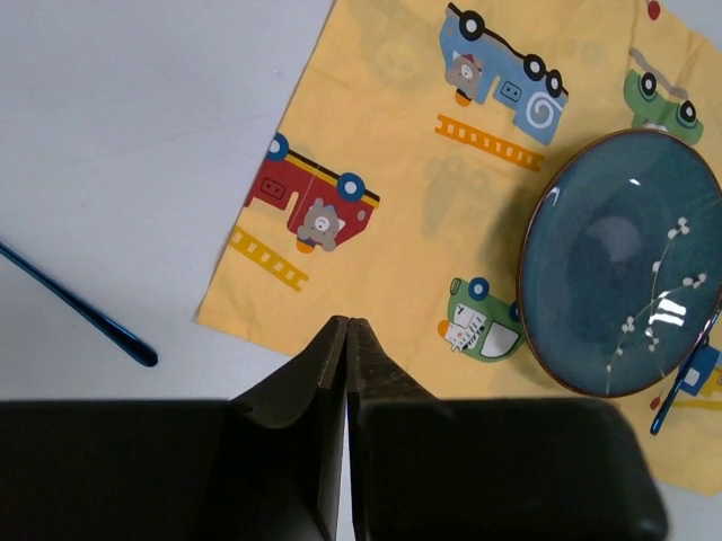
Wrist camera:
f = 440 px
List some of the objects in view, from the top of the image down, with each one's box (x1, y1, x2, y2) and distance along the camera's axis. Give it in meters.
1. yellow cloth: [199, 0, 722, 495]; 0.304 m
2. blue ceramic plate: [518, 130, 722, 397]; 0.371 m
3. blue metal utensil: [0, 242, 158, 367]; 0.269 m
4. blue metal utensil: [650, 310, 720, 435]; 0.421 m

